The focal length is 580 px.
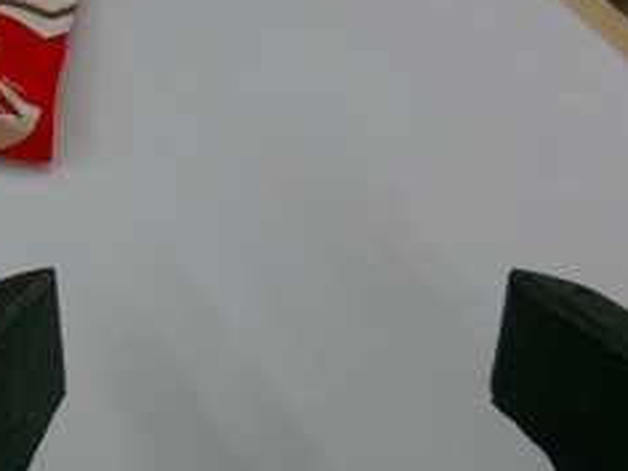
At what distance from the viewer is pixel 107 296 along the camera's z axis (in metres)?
0.186

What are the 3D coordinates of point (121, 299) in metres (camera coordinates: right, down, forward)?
(-0.065, 0.021, 0.187)

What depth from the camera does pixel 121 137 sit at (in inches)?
8.79

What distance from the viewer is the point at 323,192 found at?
0.799ft

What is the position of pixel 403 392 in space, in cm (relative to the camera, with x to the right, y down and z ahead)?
(3.0, 5.5, 20.6)

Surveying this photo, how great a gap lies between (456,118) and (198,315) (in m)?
0.173

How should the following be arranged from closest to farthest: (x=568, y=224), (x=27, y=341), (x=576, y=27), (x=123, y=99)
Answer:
1. (x=27, y=341)
2. (x=123, y=99)
3. (x=568, y=224)
4. (x=576, y=27)

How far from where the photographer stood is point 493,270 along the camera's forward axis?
253 millimetres

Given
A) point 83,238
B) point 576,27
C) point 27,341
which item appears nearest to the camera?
point 27,341

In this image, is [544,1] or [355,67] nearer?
[355,67]

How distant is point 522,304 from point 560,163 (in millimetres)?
234

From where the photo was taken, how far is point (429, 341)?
22.2 centimetres

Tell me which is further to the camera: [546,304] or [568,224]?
[568,224]

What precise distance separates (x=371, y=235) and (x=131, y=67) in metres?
0.125

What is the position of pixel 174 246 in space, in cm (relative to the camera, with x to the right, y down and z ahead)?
(-5.1, 0.4, 20.5)

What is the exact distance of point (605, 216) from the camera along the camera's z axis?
295 millimetres

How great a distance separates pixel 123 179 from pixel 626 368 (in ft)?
0.586

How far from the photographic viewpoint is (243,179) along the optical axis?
0.763 feet

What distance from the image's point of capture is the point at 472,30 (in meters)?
0.347

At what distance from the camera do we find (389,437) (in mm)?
195

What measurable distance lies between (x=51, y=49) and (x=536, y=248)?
219 mm

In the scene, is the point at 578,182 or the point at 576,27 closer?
the point at 578,182
